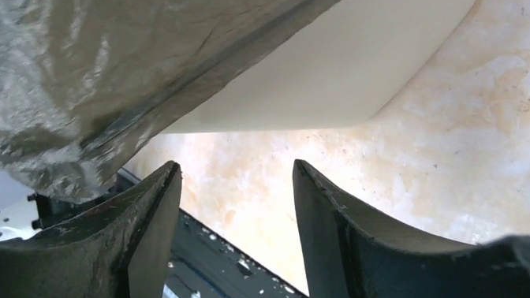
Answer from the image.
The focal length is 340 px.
Pushing the bag near (92, 46) rightward: does that bring it nearer the image centre? Answer in JSON. Answer: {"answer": "yes"}
Would the NumPy slice img[:, :img.shape[1] // 2] include the part of the bag near (92, 46)? Answer in JSON. Answer: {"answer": "yes"}
